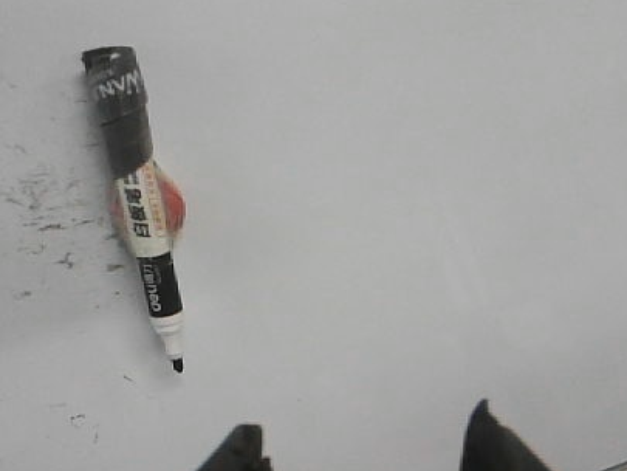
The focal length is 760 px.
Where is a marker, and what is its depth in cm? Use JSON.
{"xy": [115, 79], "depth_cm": 29.0}
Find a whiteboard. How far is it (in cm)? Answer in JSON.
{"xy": [528, 191], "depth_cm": 38.7}
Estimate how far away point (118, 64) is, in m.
0.290
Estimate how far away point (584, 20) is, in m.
0.361
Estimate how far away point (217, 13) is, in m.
0.317
